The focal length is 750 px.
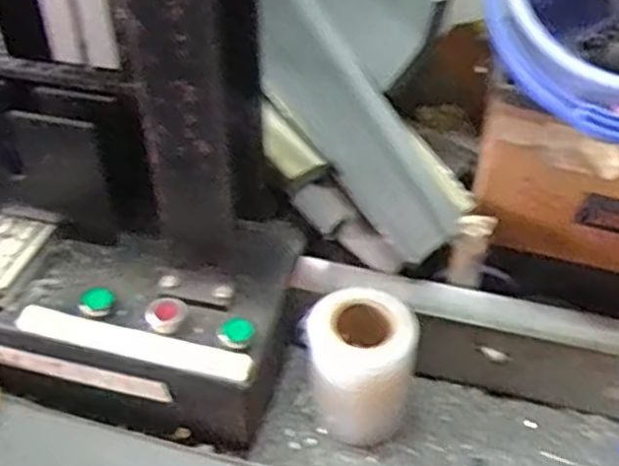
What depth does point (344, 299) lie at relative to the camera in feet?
1.994

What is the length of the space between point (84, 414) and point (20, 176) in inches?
9.05

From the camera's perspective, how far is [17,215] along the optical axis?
694 millimetres

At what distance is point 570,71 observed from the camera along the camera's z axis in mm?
538

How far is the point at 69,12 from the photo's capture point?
568mm

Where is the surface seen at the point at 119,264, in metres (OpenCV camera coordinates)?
(-0.172, 0.028, 0.674)

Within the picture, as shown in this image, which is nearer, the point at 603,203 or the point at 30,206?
the point at 603,203

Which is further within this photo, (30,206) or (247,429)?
(30,206)

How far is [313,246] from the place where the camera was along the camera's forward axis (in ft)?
2.322

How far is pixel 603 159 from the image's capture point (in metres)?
0.599

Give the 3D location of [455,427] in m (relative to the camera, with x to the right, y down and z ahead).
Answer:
(0.123, 0.163, 0.640)

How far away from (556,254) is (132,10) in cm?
42.3

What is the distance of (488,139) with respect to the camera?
2.089ft

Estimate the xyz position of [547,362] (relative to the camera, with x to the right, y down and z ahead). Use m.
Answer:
(0.196, 0.106, 0.627)

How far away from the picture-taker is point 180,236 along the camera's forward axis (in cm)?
66.6

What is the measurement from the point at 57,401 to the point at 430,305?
330mm

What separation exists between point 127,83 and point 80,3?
71 mm

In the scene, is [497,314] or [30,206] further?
[30,206]

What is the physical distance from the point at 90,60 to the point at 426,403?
0.400 m

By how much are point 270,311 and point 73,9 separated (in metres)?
0.290

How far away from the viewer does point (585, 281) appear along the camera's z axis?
0.721m
